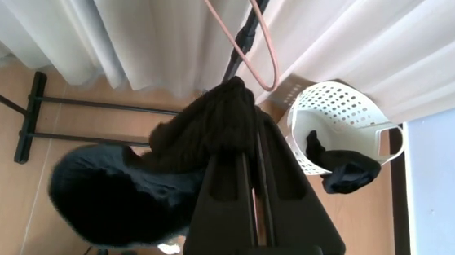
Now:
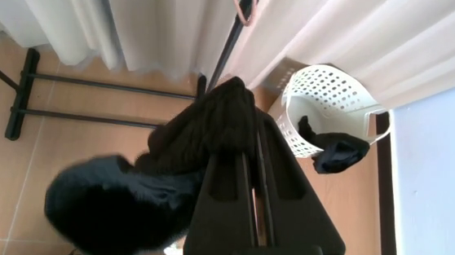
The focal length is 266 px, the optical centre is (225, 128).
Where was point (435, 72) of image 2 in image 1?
[451, 88]
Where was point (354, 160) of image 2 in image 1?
[365, 181]
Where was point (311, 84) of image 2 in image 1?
[319, 99]
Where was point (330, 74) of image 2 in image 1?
[339, 90]
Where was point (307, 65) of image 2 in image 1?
[314, 83]
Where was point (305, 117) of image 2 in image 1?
[314, 132]
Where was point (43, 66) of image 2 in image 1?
[50, 88]
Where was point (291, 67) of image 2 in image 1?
[298, 83]
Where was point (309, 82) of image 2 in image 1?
[317, 98]
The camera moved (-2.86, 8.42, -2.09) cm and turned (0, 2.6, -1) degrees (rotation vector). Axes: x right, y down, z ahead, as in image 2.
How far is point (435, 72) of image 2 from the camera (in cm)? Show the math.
Match in image 1: (451, 88)
Lens distortion: small
Without the rotation = (451, 88) rotated by (0, -2.6, 1) degrees = (432, 93)
Parallax in y = 93 - 72 = 21 px
Pixels from centre = 93 - 128 = -35 px
Depth = (focal length × move down - pixels from centre × move ahead) / parallax = (266 × 8.42 - (-35) × (-2.09)) / 21 = (2239.72 - 73.15) / 21 = 2166.57 / 21 = 103.2 cm
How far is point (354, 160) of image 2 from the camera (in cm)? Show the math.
Match in image 1: (365, 181)
Lens distortion: small
Without the rotation = (365, 181) rotated by (0, -2.6, 1) degrees = (349, 182)
Parallax in y = 182 - 160 = 22 px
Pixels from centre = 182 - 128 = 54 px
Depth = (focal length × move down - pixels from centre × move ahead) / parallax = (266 × 8.42 - 54 × (-2.09)) / 22 = (2239.72 - (-112.86)) / 22 = 2352.58 / 22 = 106.9 cm
